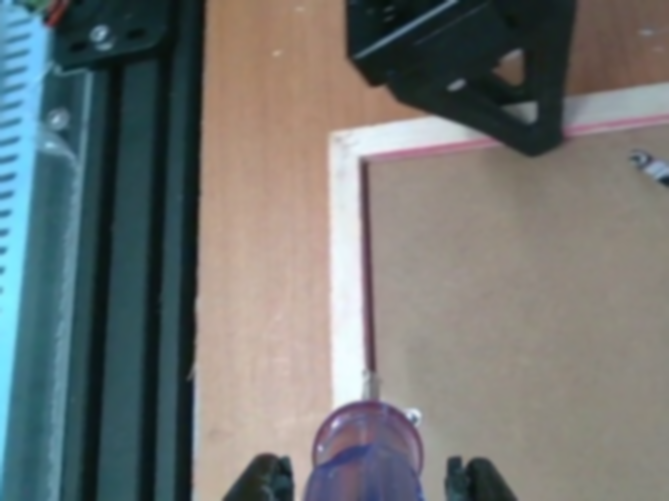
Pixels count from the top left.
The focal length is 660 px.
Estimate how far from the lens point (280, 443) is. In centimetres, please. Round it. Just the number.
28
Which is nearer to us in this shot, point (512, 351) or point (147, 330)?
point (512, 351)
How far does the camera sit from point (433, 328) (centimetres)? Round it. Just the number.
26
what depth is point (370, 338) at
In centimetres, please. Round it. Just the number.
27
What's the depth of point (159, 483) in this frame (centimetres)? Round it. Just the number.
29
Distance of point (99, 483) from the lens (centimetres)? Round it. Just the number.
29
